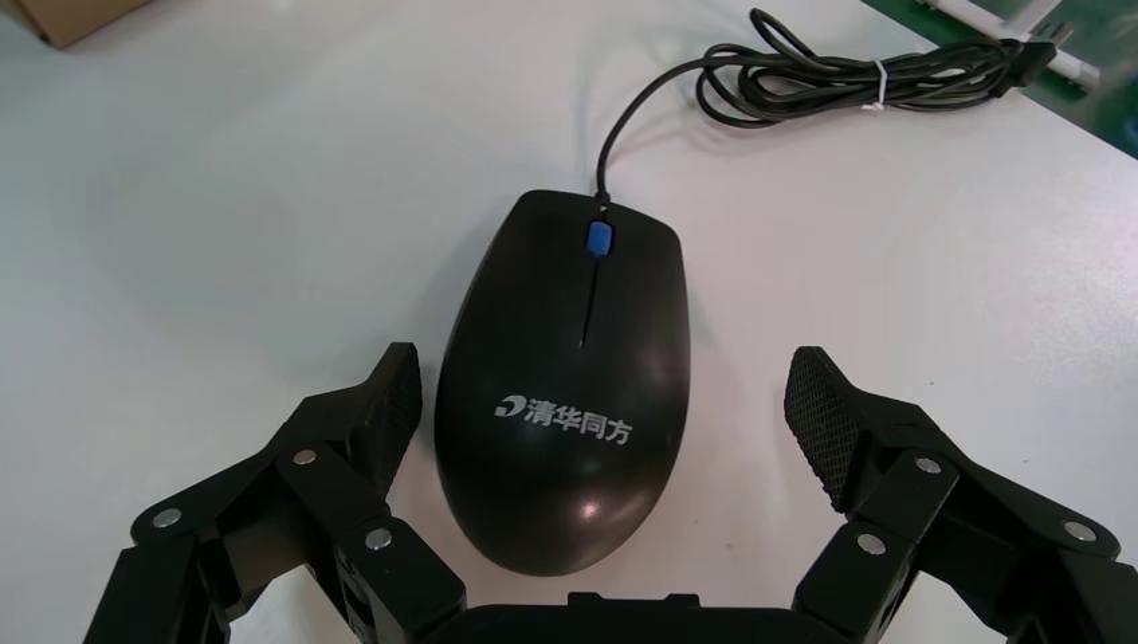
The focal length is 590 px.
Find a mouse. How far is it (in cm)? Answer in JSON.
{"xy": [566, 361], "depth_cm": 12.9}
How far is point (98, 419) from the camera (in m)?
0.133
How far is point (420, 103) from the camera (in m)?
0.194
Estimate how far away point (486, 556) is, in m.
0.126
